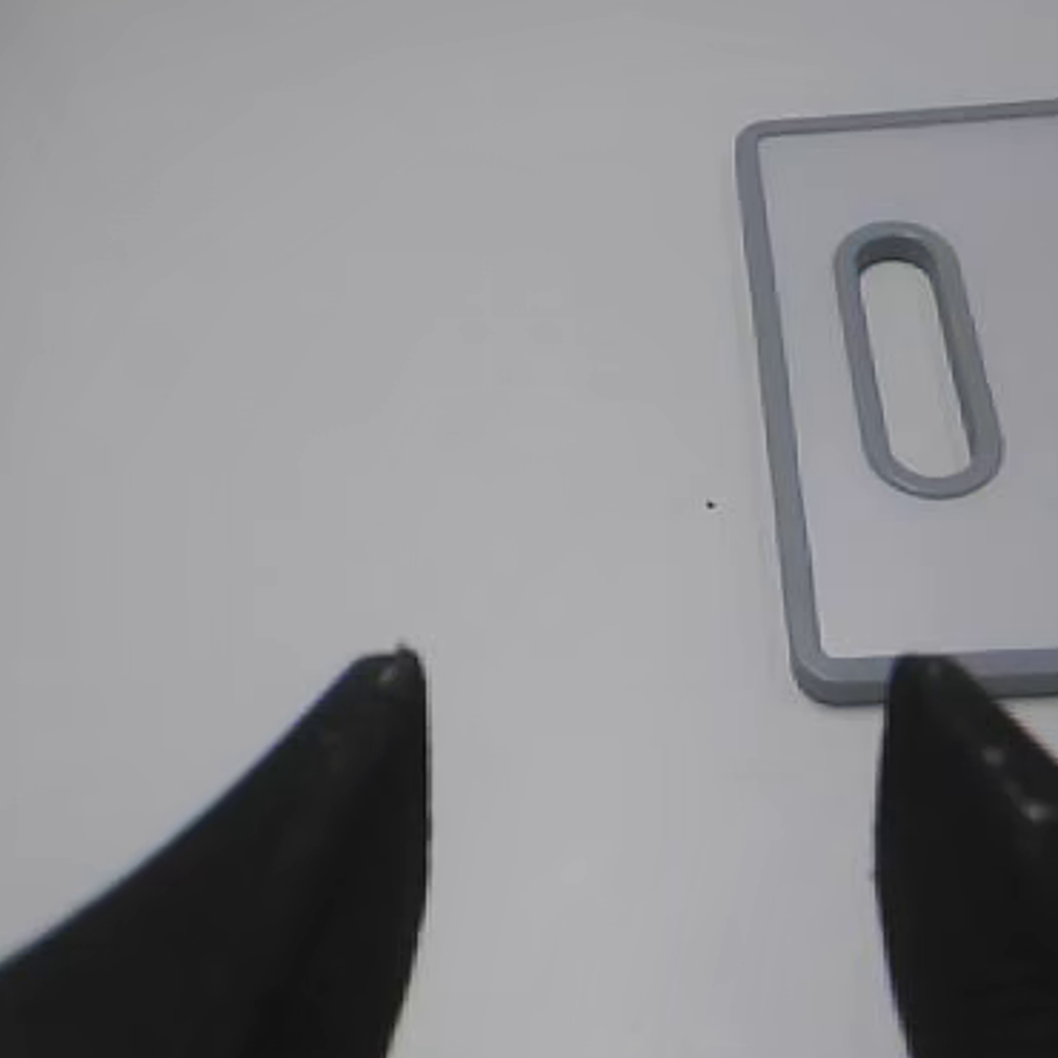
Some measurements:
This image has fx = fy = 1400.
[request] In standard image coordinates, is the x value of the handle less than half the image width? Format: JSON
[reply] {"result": "no"}
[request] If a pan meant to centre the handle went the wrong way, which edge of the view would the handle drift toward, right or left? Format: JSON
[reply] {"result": "right"}
